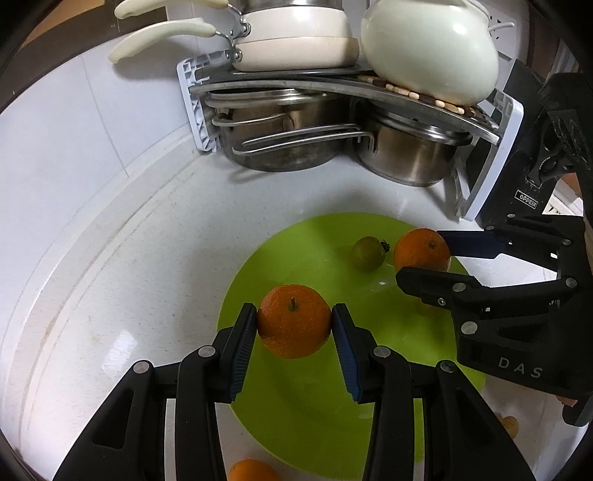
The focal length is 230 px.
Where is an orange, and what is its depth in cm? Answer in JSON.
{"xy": [294, 320], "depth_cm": 10.1}
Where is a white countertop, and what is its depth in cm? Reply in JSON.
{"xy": [111, 259], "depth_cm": 21.9}
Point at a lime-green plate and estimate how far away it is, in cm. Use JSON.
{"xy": [296, 259], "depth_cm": 19.4}
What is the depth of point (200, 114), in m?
0.273
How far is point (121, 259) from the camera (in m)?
0.218
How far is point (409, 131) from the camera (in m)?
0.208
